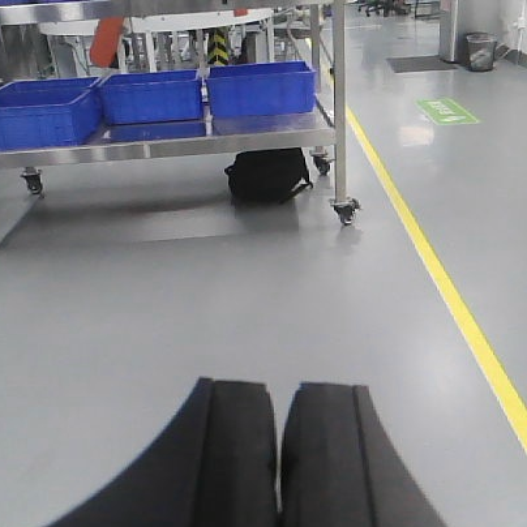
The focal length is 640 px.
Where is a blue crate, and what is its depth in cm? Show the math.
Position in the image: (256, 88)
Endpoints: (209, 92), (314, 86)
Apparent size = √((314 − 209)² + (92 − 86)²) = 105 px
Actual size ≈ 42.5 cm
Distance from the camera = focal length × actual size / apparent size = 640 × 42.5 / 105 = 259.0 cm
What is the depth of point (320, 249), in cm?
233.3
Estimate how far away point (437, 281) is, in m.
2.076
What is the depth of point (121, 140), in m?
2.390
